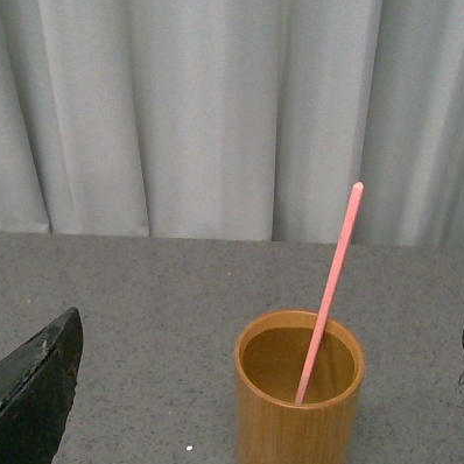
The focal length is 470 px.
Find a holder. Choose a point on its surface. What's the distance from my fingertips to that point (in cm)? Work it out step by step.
Where the fingertips would meet: at (262, 320), depth ~ 10.0 cm
Holder: at (296, 422), depth ~ 27.1 cm
Forward = object depth - fingertip depth = 27.1 - 10.0 = 17.1 cm
Right of the fingertips ~ 3.4 cm
Down from the fingertips ~ 9.9 cm
Straight-line distance = sqrt(forward**2 + right**2 + down**2) = sqrt(17.1**2 + 3.4**2 + 9.9**2) = 20.0 cm
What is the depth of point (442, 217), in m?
0.663
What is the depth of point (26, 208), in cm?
62.7
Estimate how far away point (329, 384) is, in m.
0.329
